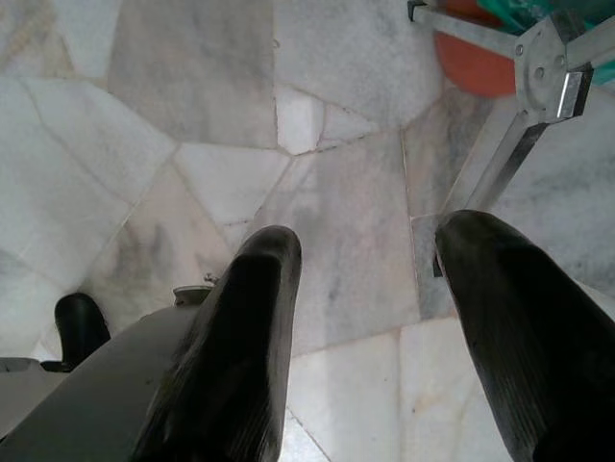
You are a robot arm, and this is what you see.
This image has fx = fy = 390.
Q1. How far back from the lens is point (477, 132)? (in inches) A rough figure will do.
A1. From the viewpoint of this photo, point (477, 132) is 25 inches away.

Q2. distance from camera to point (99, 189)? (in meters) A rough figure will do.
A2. Point (99, 189) sits 0.61 meters from the camera.

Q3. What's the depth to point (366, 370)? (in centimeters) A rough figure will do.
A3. From where the picture was taken, point (366, 370) is about 64 centimeters away.

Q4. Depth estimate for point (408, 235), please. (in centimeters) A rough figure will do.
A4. The range from the camera to point (408, 235) is 63 centimeters.

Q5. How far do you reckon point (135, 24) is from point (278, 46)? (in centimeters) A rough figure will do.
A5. Going straight from point (135, 24) to point (278, 46) covers 22 centimeters.

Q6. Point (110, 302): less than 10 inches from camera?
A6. No

